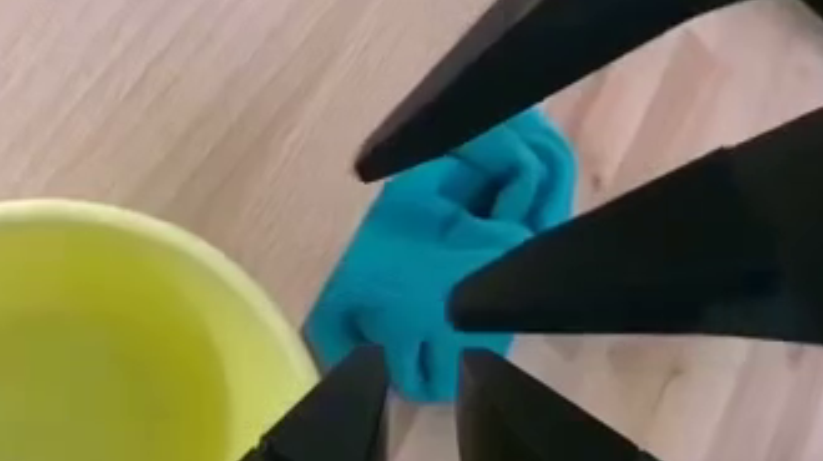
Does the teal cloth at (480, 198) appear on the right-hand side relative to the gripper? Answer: Yes.
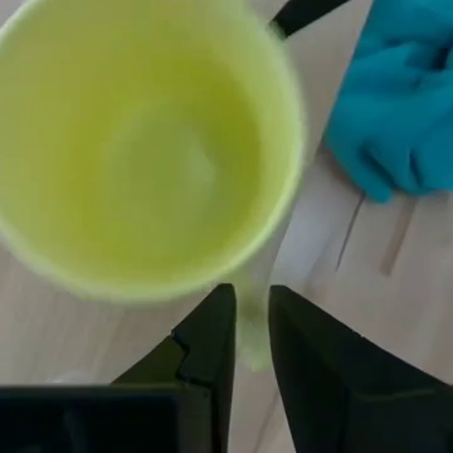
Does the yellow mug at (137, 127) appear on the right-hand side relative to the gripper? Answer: No.
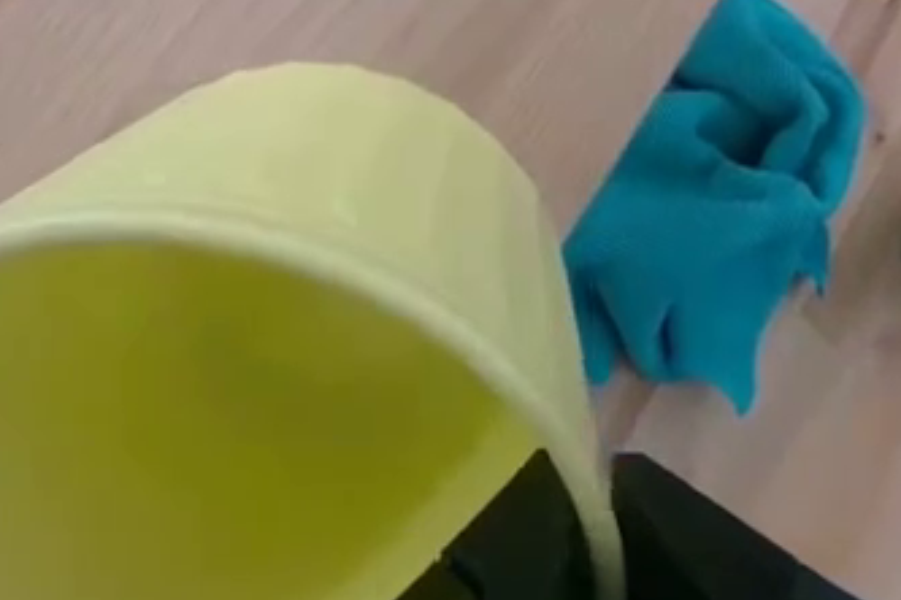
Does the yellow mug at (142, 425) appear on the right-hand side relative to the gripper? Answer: No.
